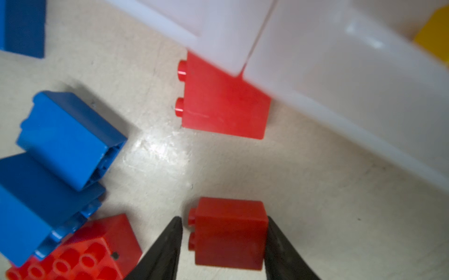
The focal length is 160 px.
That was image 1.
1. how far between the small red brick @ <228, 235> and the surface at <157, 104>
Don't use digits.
Seventy-nine millimetres
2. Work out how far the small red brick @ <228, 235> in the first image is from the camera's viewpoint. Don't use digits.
Eighty-six millimetres
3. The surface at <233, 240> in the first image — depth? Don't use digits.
Eighty-seven millimetres
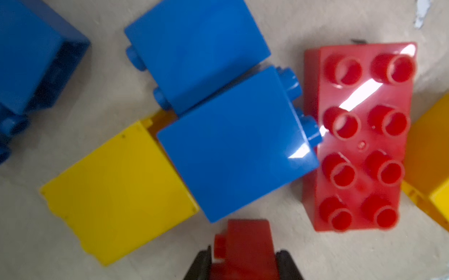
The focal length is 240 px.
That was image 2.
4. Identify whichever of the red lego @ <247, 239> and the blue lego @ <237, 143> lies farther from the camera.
The red lego
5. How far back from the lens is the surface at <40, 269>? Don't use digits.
One hundred twenty-seven millimetres
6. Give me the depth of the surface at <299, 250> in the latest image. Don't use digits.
One hundred fourteen millimetres
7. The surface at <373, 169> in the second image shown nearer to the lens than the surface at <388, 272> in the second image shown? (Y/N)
Y
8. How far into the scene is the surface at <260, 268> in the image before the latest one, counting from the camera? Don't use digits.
Ninety millimetres
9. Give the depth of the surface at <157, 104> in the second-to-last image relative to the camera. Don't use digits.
Eighty-nine millimetres
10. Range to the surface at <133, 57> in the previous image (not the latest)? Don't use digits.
Eighty-four millimetres
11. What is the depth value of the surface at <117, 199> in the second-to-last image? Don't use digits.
One hundred four millimetres
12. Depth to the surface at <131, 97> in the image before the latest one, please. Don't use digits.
Eighty-nine millimetres
